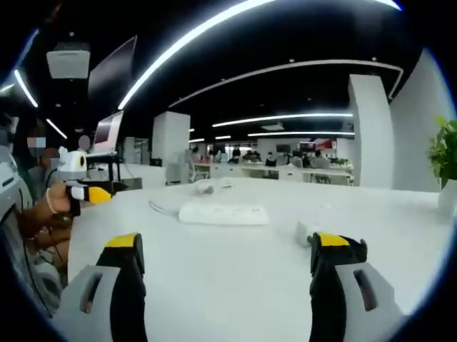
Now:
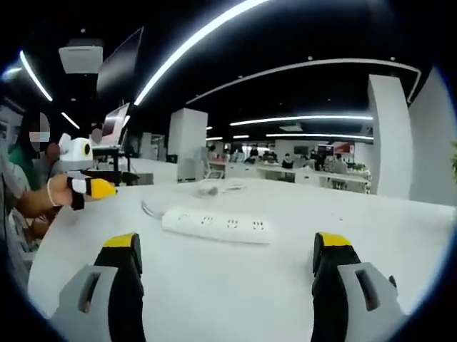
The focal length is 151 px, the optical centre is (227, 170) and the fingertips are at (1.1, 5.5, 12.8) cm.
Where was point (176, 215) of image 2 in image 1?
[190, 210]
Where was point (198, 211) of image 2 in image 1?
[206, 207]
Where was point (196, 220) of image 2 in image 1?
[206, 213]
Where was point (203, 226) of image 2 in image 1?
[213, 216]
